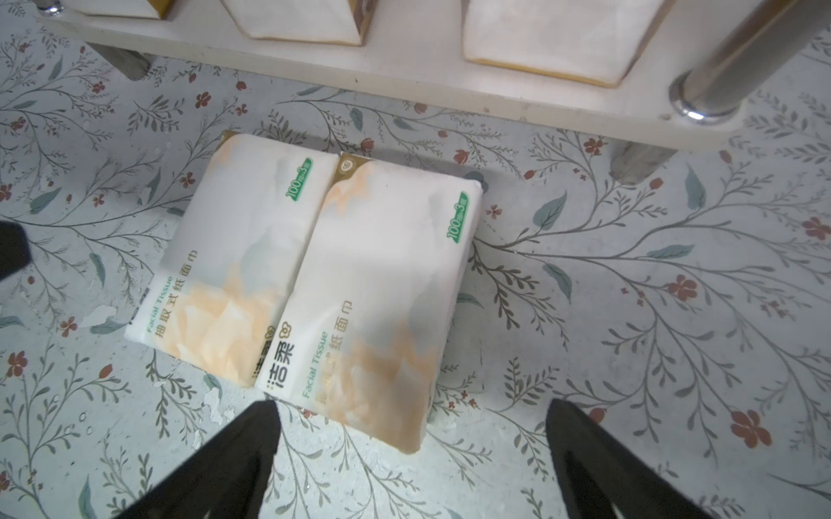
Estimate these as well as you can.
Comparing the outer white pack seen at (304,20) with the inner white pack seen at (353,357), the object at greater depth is the outer white pack.
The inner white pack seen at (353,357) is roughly nine centimetres across.
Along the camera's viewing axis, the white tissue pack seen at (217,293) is sixteen centimetres out.
